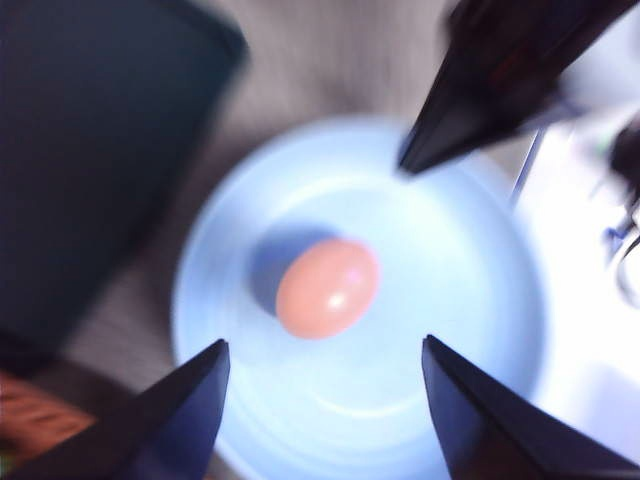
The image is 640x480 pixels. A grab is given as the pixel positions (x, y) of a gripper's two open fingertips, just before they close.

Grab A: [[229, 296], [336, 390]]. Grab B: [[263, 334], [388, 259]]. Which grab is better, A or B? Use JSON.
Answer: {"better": "B", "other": "slips"}

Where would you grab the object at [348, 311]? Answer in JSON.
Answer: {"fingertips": [[278, 256], [373, 328]]}

